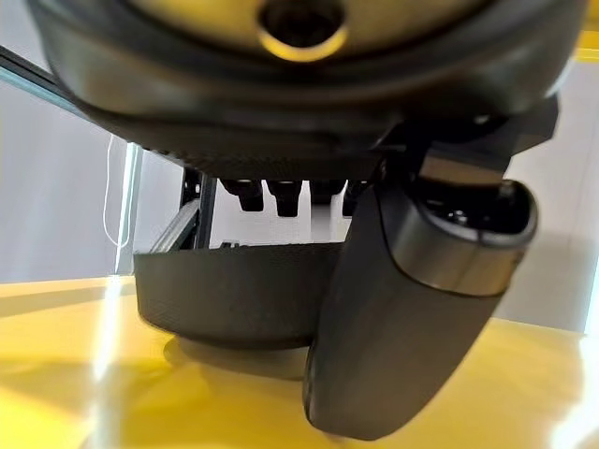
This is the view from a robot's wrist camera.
[INFO] the spot at (x=274, y=396) depth from viewpoint: 5.6 inches
[INFO] how much farther the spot at (x=283, y=433) is than the spot at (x=409, y=224): 1.8 inches
[INFO] lens-to-spot at (x=493, y=298) distance: 3.1 inches
[INFO] range to the spot at (x=399, y=386): 3.8 inches
[INFO] estimated 3D distance, the spot at (x=274, y=396) to the spot at (x=283, y=433): 1.0 inches
